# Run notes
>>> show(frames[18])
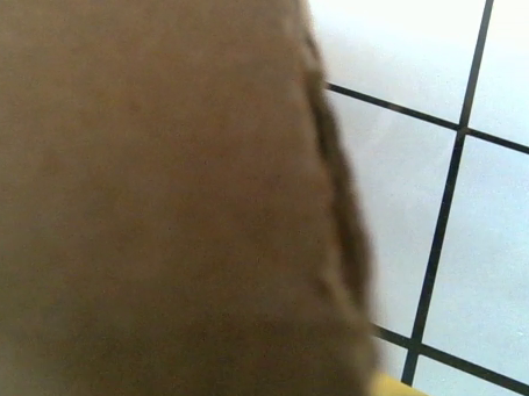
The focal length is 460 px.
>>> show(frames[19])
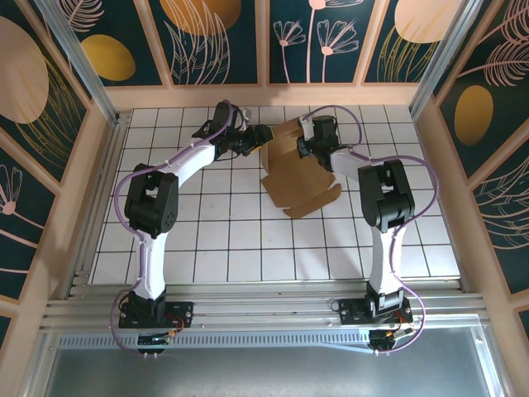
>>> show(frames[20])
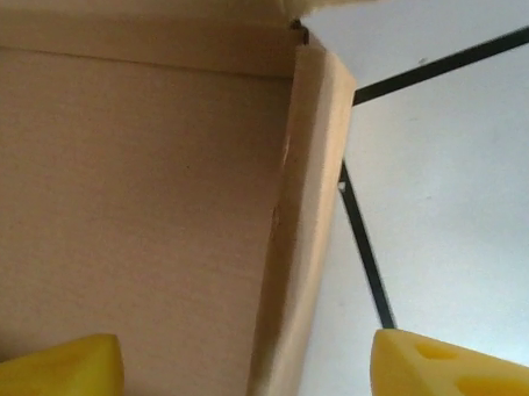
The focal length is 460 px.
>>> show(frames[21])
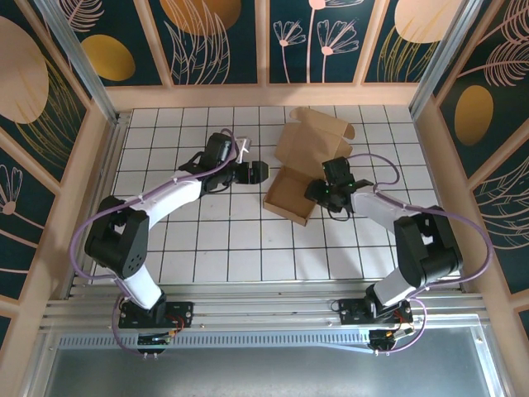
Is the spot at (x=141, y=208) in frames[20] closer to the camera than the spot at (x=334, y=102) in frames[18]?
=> yep
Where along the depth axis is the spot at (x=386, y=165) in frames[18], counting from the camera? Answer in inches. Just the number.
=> 8
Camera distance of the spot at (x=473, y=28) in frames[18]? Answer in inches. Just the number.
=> 9
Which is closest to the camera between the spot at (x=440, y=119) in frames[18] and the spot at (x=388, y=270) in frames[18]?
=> spot at (x=388, y=270) in frames[18]
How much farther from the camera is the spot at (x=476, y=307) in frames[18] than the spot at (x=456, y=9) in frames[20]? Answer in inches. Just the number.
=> 2
